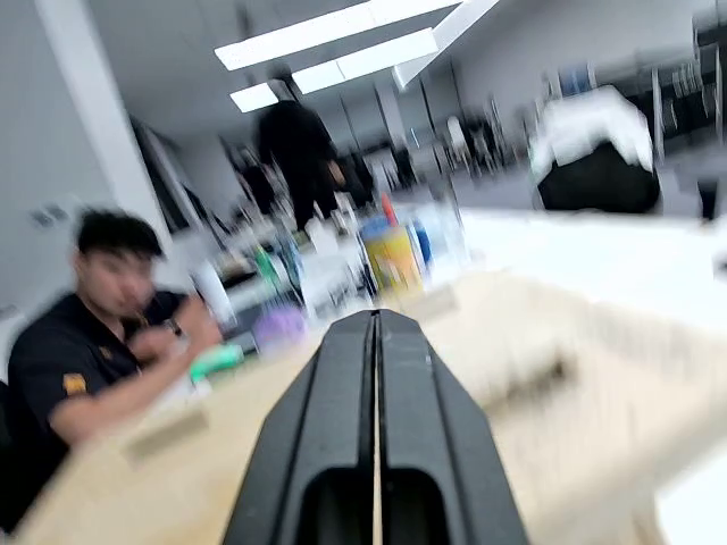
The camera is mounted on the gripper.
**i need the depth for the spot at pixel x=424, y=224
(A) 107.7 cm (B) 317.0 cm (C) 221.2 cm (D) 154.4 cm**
(A)

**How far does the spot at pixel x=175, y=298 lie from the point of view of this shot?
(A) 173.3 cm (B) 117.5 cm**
(B)

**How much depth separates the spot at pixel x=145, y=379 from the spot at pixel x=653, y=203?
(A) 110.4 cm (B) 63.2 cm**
(B)

